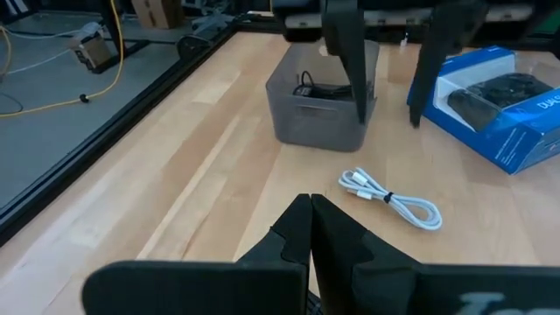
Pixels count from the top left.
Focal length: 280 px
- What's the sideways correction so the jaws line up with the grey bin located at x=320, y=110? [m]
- Probably 0.036 m to the right.
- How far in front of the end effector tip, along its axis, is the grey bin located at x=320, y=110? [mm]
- About 252 mm.
